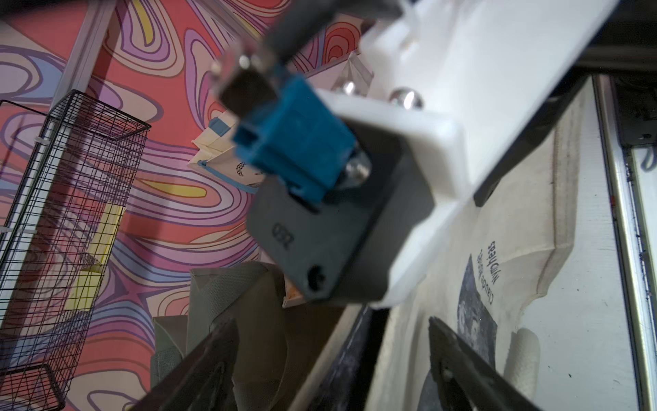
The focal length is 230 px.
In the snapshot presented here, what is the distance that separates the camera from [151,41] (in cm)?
52.3

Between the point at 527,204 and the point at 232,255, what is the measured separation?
669mm

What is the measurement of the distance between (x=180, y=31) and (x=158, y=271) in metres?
0.549

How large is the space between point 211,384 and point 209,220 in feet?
1.990

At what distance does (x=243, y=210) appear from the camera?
70.1cm

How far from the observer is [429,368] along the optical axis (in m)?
0.105

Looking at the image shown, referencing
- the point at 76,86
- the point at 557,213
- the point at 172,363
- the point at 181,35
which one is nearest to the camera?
the point at 557,213

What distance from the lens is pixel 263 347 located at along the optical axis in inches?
11.18

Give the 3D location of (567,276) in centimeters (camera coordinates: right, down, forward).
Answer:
(32.9, 9.7, 31.8)

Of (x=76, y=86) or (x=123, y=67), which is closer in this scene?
(x=76, y=86)

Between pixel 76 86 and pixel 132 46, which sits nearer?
pixel 76 86

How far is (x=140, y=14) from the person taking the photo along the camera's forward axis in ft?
1.664

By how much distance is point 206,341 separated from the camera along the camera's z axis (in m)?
0.080

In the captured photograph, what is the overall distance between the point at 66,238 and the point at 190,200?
0.715 feet

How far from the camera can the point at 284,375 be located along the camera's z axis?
0.245 meters

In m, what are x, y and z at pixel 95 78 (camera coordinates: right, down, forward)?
(-0.459, -0.226, 0.449)

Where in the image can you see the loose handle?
(523,355)

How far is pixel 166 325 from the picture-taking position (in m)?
0.347
